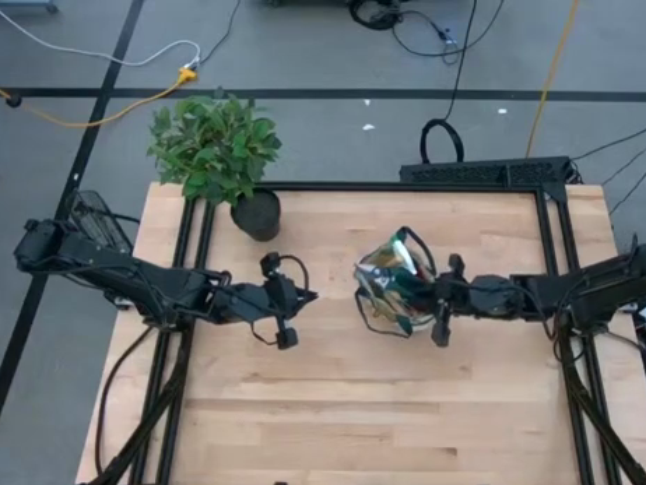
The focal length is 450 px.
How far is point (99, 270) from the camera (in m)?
0.700
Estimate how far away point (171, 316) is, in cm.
91.9
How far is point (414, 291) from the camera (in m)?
0.892
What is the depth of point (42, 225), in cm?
72.0
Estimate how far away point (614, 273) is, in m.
0.710
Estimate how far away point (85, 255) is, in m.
0.692
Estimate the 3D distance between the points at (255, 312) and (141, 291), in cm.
30.6
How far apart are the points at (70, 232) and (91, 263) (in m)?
0.062
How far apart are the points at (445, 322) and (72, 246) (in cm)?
62.8
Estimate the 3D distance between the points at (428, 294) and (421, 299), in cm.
2.8
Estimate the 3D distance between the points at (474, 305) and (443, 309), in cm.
5.9
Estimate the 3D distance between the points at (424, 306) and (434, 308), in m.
0.042
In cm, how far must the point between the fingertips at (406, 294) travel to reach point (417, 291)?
2.6
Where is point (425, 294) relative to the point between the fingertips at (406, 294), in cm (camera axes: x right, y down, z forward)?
3.9, -0.1, -0.8
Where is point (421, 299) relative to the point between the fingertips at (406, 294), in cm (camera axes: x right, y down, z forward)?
2.7, 0.8, -3.1
